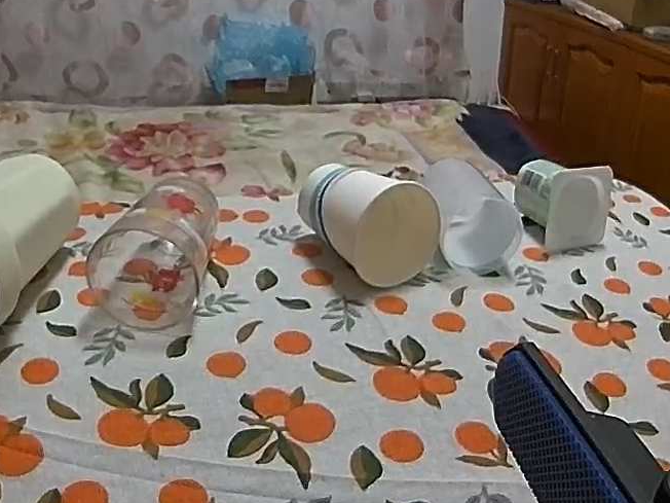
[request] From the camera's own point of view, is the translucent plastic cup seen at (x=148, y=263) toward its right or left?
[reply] left
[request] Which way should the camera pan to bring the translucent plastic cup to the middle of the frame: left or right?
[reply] left
